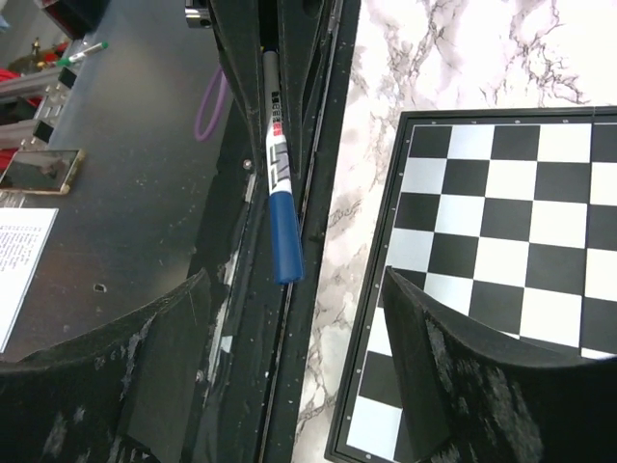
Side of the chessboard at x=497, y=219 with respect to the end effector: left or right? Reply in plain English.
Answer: It's right for the chessboard.
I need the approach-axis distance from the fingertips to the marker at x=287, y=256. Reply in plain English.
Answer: 0.9 cm from the fingertips.
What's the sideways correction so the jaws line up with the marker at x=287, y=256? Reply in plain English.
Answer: Should be 0.3 cm to the left.
